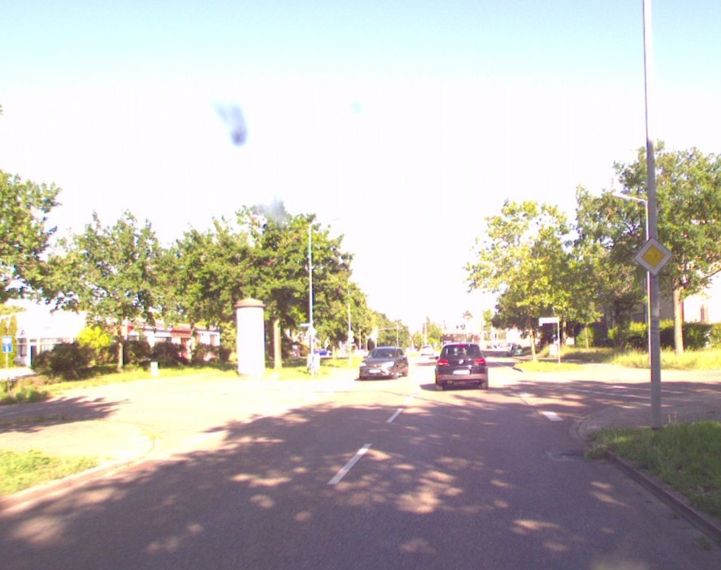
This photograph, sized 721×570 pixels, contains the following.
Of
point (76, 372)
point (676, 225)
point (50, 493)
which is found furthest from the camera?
point (76, 372)

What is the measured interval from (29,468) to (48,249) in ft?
76.3

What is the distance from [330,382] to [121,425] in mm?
16410

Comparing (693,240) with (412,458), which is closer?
(412,458)

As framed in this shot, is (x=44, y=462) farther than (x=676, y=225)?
No

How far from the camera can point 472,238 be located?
42.2 meters

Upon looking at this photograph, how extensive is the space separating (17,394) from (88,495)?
2225 cm

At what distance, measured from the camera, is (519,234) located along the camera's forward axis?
4018 cm

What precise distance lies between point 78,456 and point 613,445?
8366mm

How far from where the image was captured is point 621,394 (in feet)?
57.1

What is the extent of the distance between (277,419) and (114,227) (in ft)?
90.0

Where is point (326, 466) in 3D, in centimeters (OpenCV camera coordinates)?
(-40, 237, 862)

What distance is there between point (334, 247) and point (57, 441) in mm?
29828

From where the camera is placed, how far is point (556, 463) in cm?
812

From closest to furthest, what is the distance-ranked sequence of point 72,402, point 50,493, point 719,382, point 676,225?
point 50,493 → point 719,382 → point 72,402 → point 676,225

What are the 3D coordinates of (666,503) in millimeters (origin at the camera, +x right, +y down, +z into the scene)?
(2998, 2088, 5836)

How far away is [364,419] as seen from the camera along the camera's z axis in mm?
14353

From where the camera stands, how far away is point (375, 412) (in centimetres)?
1572

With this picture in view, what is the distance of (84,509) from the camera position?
7.22 m

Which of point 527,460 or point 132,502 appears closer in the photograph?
point 132,502

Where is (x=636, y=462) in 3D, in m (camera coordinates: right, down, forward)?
(3.31, 2.08, 7.24)

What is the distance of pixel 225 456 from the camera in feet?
33.7

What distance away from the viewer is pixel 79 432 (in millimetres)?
14371
